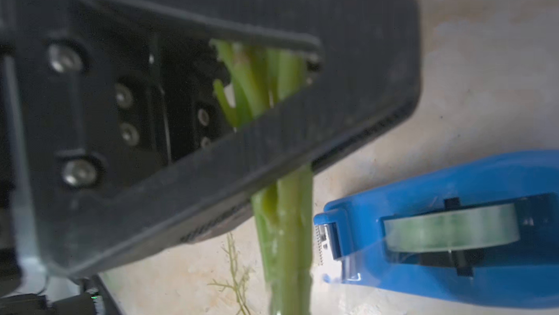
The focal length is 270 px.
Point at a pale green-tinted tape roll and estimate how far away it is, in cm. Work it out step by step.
Position in the image: (479, 227)
Opposite edges: (449, 211), (454, 249)
Apparent size = √((454 - 449)² + (249 - 211)²) = 38 px
True size ≈ 1.4 cm
Depth = focal length × true size / apparent size = 270 × 1.4 / 38 = 9.9 cm
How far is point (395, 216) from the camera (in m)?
0.135
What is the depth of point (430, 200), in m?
0.121
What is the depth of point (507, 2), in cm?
12.6
